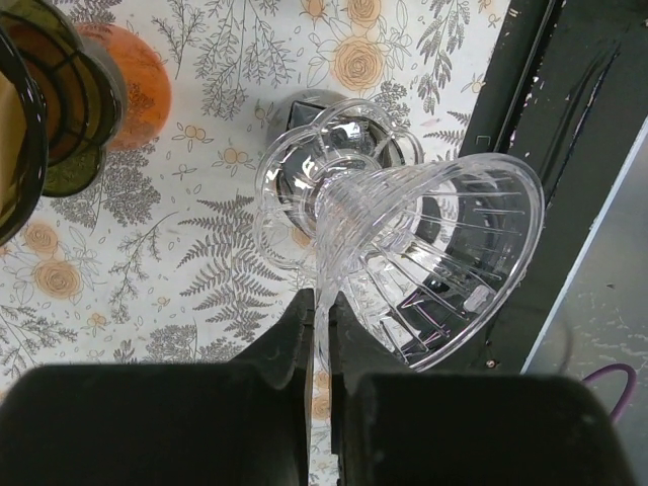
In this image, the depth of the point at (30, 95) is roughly 119 mm.
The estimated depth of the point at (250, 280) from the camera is 380 mm.
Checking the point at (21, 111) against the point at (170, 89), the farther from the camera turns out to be the point at (170, 89).
